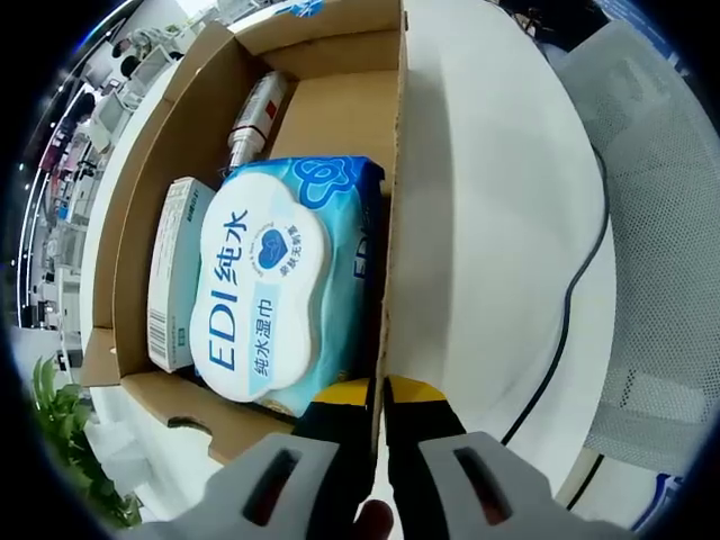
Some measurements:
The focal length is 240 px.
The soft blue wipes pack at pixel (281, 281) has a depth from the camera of 87 mm.
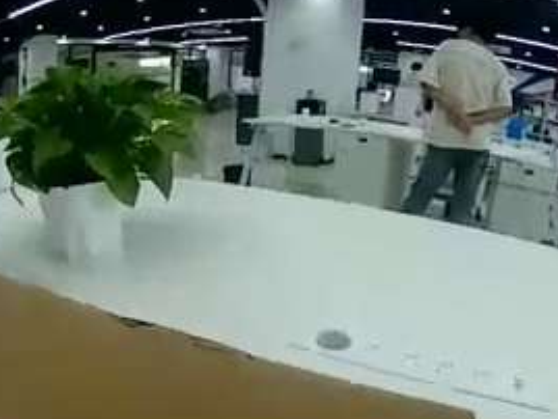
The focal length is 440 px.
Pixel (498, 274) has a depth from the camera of 671 mm.
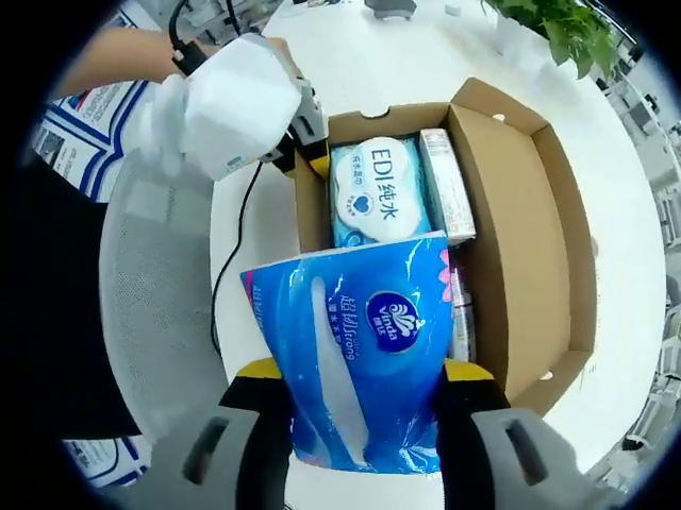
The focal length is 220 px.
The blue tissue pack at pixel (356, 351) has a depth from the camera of 73 mm.
